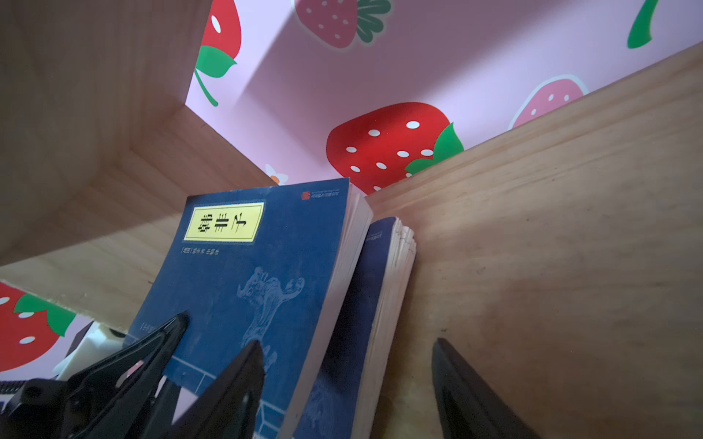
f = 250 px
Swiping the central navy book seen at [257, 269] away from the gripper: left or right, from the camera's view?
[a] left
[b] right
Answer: a
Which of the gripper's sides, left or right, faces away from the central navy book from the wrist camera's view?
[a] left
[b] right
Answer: b
